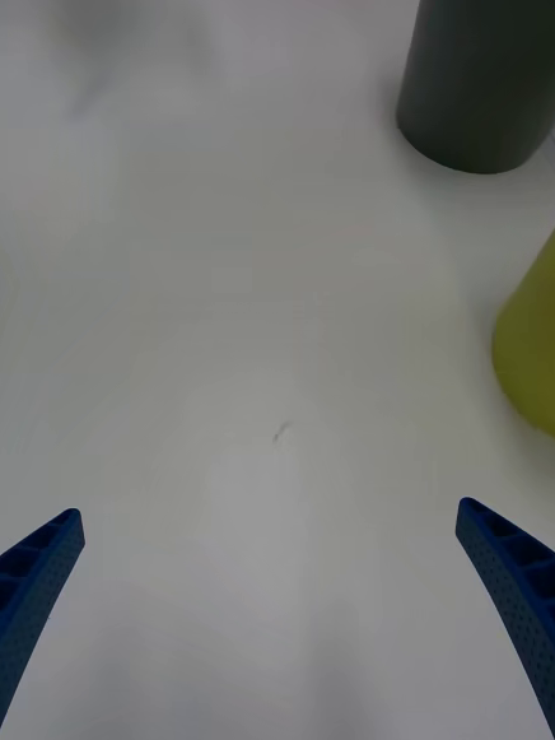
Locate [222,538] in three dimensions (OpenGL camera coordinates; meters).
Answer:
(-0.036, -0.111, -0.327)

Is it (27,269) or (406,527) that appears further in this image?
(27,269)

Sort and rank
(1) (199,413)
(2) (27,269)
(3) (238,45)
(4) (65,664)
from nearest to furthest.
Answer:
(4) (65,664) → (1) (199,413) → (2) (27,269) → (3) (238,45)

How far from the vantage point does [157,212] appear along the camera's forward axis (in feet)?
1.479

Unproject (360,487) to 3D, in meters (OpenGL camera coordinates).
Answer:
(0.058, -0.082, -0.352)

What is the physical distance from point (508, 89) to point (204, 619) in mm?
476

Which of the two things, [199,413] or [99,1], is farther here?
[99,1]

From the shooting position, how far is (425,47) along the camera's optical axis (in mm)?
451

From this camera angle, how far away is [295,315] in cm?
41.4

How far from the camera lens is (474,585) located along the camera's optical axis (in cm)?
32.6

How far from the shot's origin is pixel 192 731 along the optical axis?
275mm

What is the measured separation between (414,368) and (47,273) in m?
0.306

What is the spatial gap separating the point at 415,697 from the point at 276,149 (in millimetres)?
473

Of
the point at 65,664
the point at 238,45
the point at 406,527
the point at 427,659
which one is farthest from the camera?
the point at 238,45

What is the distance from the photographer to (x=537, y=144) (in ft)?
1.649

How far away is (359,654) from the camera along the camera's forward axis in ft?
0.992

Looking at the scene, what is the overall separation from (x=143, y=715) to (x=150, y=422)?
0.587 feet

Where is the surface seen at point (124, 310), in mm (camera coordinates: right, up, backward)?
(-123, 48, -399)

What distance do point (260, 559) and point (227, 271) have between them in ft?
0.768

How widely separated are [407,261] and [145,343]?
0.240 m

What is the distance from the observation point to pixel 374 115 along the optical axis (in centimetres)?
54.2

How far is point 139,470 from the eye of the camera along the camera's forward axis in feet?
1.120

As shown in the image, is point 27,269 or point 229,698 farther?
point 27,269
